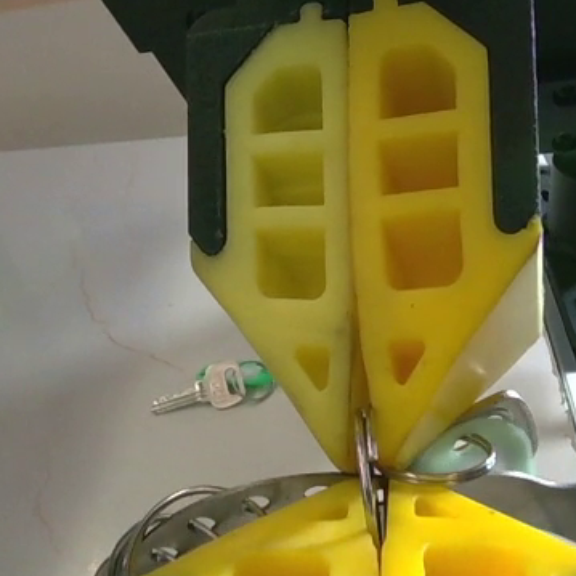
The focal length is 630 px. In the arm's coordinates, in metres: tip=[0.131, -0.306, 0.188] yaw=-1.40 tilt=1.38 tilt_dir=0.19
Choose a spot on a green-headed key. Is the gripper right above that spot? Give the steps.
Green-headed key: pixel (215, 389)
Going straight down, the gripper lands at: (383, 512)
Error right in the image: about -0.106 m
Error up in the image: about 0.189 m
Image right, in the arm's axes = (cos(yaw), sin(yaw)) = (cos(-1.40), sin(-1.40)) = (0.170, -0.985)
Image up, in the arm's axes = (-sin(yaw), cos(yaw)) = (0.985, 0.170)
Move = error right * image right + error up * image up = -0.106 * (0.170, -0.985) + 0.189 * (0.985, 0.170) = (0.168, 0.137) m
New position = tip + move = (0.131, -0.306) + (0.168, 0.137) = (0.299, -0.169) m
Length of the move = sqrt(0.168^2 + 0.137^2) = 0.217 m
Lined up (within 0.02 m)? 0.217 >= 0.02, so no
